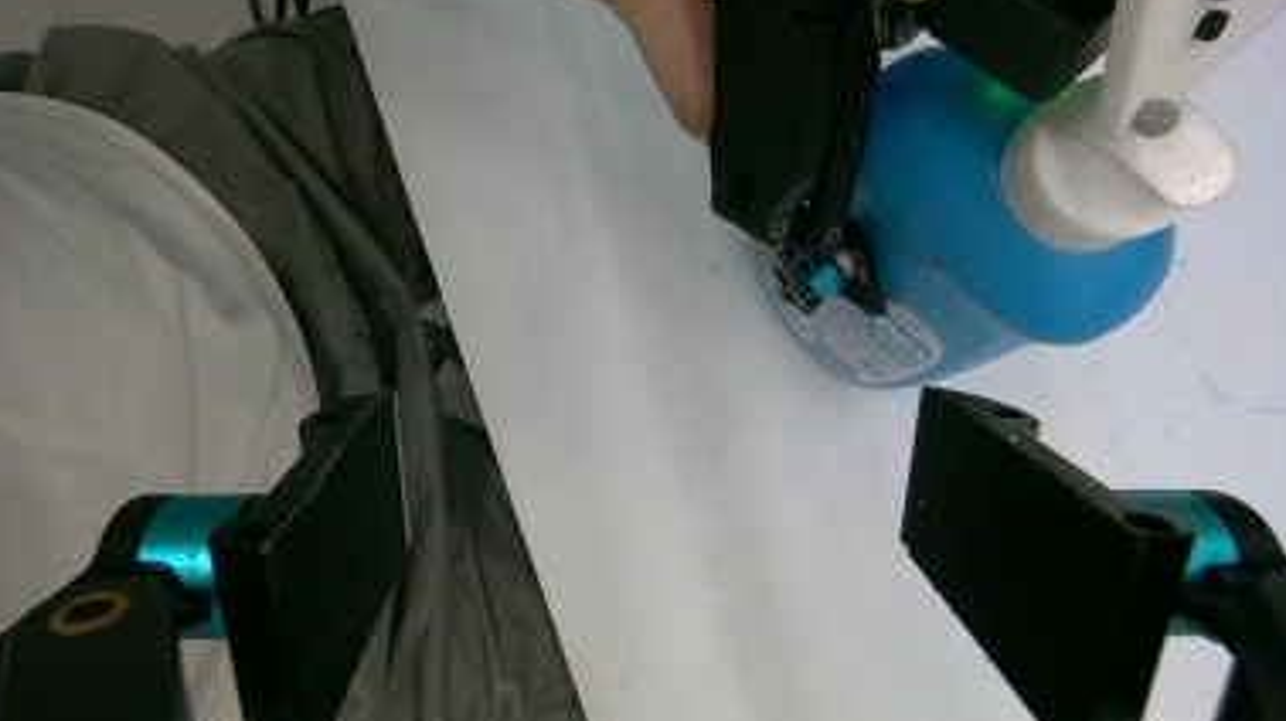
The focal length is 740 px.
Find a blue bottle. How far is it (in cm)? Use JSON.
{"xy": [991, 294], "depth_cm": 17.2}
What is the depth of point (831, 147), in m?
0.175
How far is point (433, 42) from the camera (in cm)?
35.6
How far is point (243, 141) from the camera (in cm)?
36.4
